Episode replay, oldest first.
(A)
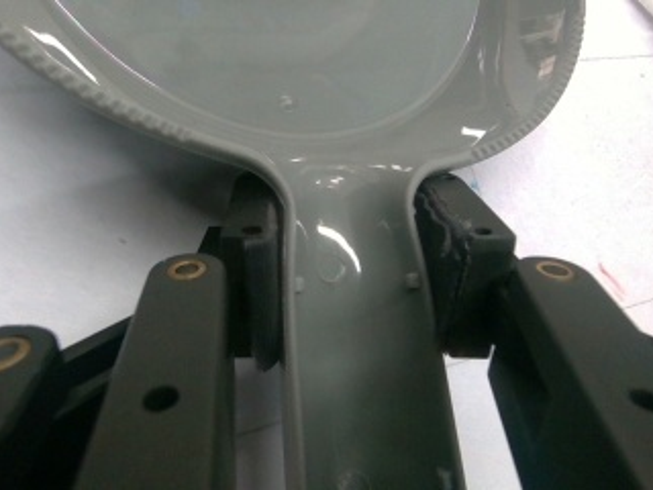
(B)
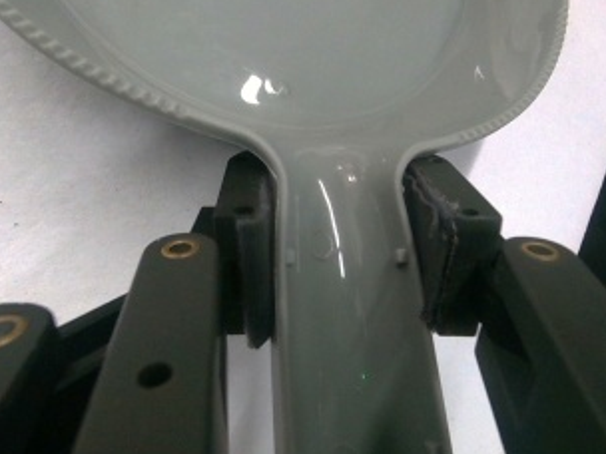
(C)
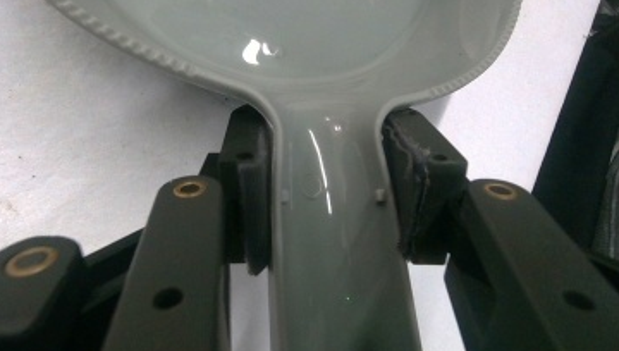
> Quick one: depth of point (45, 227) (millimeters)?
approx. 101 mm
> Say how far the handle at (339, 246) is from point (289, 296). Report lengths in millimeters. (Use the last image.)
approx. 16 mm
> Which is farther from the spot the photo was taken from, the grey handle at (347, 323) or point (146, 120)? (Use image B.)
point (146, 120)
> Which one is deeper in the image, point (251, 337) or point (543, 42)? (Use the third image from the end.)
point (543, 42)
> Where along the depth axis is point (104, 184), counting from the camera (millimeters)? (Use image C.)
approx. 108 mm
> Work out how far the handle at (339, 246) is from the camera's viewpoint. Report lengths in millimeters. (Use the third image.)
approx. 87 mm
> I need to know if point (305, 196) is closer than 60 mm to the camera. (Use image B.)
nope
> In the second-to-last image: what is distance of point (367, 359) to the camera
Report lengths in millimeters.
approx. 81 mm
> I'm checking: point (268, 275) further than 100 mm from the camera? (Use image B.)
nope
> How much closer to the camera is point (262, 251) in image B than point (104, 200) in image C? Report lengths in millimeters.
25 mm
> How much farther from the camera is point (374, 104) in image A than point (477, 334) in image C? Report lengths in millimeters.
53 mm
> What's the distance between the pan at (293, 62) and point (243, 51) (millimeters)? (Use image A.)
approx. 14 mm
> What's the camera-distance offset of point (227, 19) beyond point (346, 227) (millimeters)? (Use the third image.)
approx. 35 mm
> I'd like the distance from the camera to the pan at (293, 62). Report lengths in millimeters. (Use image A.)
approx. 122 mm
